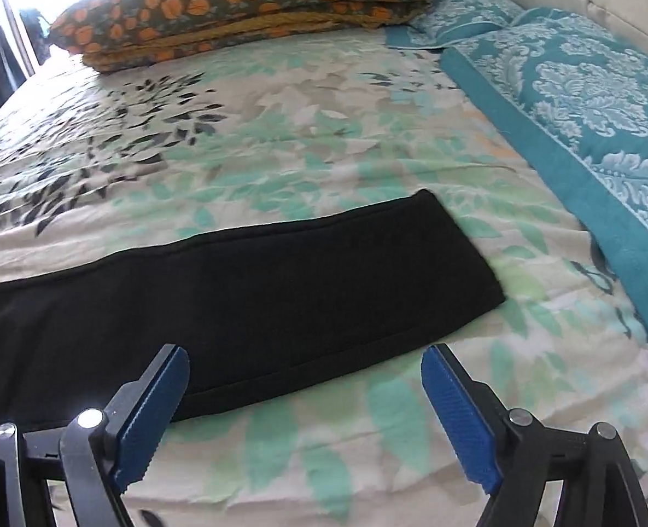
> What depth does the camera see point (x=338, y=390) at, in m?
0.196 m
> What is the direct line distance between point (x=296, y=132) and point (x=192, y=63), in m?
0.445 m
> Estimate the distance from the camera to point (x=296, y=132). (Unit: m)
0.387 m
> Camera-to-point (x=316, y=458) range, in m?
0.169 m
> I'd like the distance from the camera to point (x=192, y=63). (Unit: m)
0.613 m
